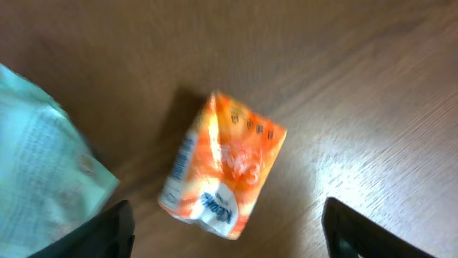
Query: Would the packet at [230, 149] remain out ahead of the end effector after it moves 2 centimetres forward?
(A) No
(B) Yes
Result: B
Query: Tell me the horizontal and vertical moves to align the end effector with the packet at [230, 149]. (Unit: cm)
Result: 0.1 centimetres to the right / 0.2 centimetres up
